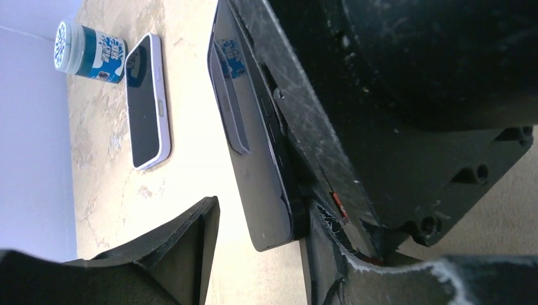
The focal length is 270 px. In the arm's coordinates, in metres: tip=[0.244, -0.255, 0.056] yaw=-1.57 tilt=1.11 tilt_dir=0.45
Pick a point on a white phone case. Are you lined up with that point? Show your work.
White phone case: pixel (165, 145)
Going straight down, the gripper lands at: (258, 201)
Gap right in the image: about -0.164 m
Gap up in the image: about 0.048 m
Image right, in the arm's axes = (cos(yaw), sin(yaw)) = (cos(-1.57), sin(-1.57)) = (0.001, -1.000)
Image up, in the arm's axes = (-sin(yaw), cos(yaw)) = (1.000, 0.001)
Move = gap right * image right + gap up * image up = -0.164 * (0.001, -1.000) + 0.048 * (1.000, 0.001) = (0.048, 0.164) m
Goal = tip + move = (0.244, -0.255) + (0.048, 0.164) = (0.292, -0.091) m
Distance to move = sqrt(0.048^2 + 0.164^2) = 0.171 m
Lined up (within 0.02 m)? 0.171 >= 0.02, so no
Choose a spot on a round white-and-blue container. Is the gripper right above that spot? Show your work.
Round white-and-blue container: pixel (90, 51)
Going straight down, the gripper lands at: (258, 201)
Gap right in the image: about -0.283 m
Gap up in the image: about 0.175 m
Image right, in the arm's axes = (cos(yaw), sin(yaw)) = (cos(-1.57), sin(-1.57)) = (0.001, -1.000)
Image up, in the arm's axes = (-sin(yaw), cos(yaw)) = (1.000, 0.001)
Move = gap right * image right + gap up * image up = -0.283 * (0.001, -1.000) + 0.175 * (1.000, 0.001) = (0.175, 0.283) m
Goal = tip + move = (0.244, -0.255) + (0.175, 0.283) = (0.419, 0.028) m
Distance to move = sqrt(0.175^2 + 0.283^2) = 0.333 m
Lined up (within 0.02 m)? 0.333 >= 0.02, so no
